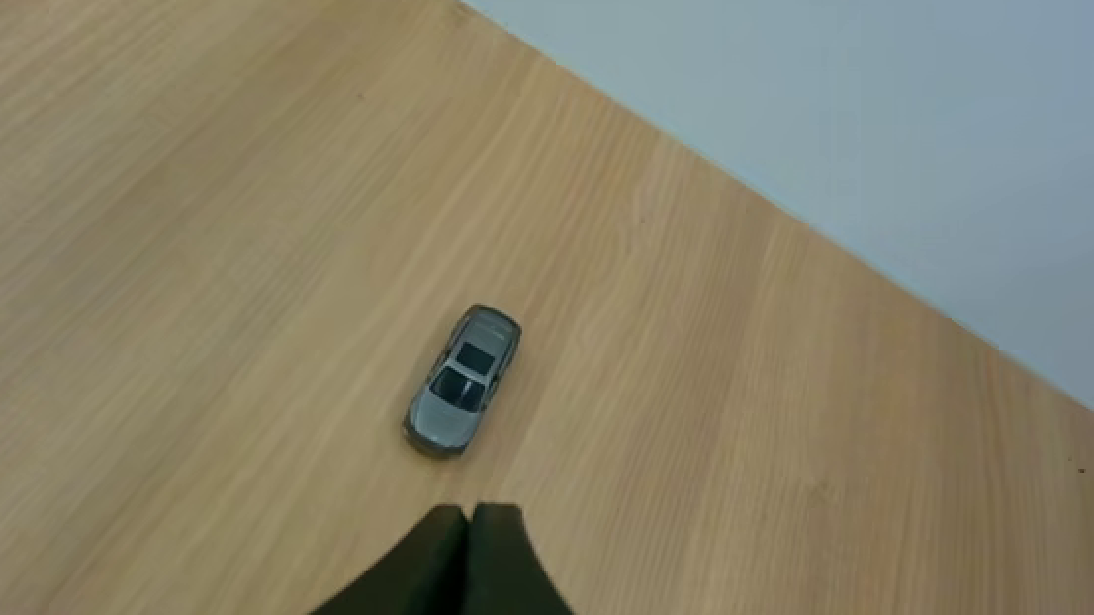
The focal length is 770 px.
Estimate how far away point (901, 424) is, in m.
0.413
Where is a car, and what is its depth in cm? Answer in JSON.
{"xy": [448, 408], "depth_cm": 29.2}
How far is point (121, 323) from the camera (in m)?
0.270
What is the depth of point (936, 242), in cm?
43.5
